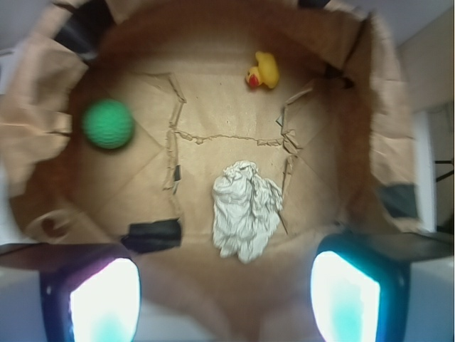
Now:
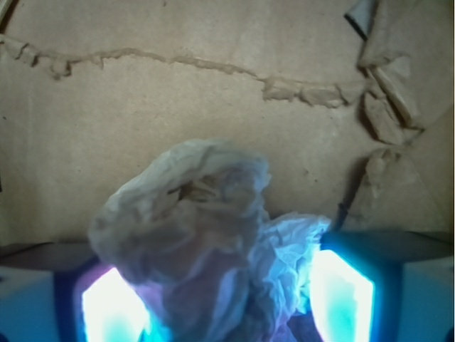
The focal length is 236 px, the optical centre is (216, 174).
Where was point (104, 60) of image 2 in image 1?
[212, 138]
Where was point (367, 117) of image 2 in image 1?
[285, 147]
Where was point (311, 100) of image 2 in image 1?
[270, 144]
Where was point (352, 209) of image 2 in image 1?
[286, 173]
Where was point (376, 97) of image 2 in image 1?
[287, 142]
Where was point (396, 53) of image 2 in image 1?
[290, 129]
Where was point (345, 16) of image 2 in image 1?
[276, 121]
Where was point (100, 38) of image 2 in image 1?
[210, 132]
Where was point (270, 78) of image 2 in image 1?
[258, 139]
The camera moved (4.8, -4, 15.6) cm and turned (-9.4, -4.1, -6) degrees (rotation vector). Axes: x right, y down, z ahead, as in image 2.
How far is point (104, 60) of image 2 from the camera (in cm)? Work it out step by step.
In image 1: (212, 138)
Lens distortion: small
Corrected for the turn = (212, 138) rotated by (9.4, 4.1, 6) degrees = (235, 98)
Parallax in x = 235 - 104 = 131 px
Pixels from centre = 235 - 216 = 19 px
Depth = (focal length * move right - pixels from centre * move ahead) / parallax = (236 * 4.8 - 19 * 15.6) / 131 = (1132.8 - 296.4) / 131 = 836.4 / 131 = 6.4 cm
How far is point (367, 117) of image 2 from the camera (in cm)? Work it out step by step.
In image 1: (285, 147)
Lens distortion: too large to triangulate
Depth: about 6.1 cm
